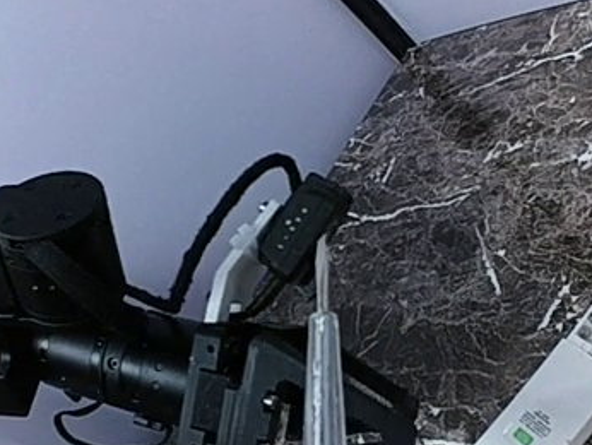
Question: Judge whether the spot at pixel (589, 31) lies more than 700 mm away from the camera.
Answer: No.

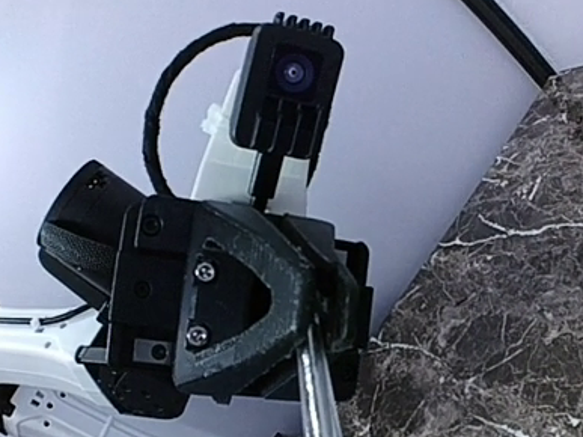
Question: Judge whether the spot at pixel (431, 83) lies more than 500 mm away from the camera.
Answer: Yes.

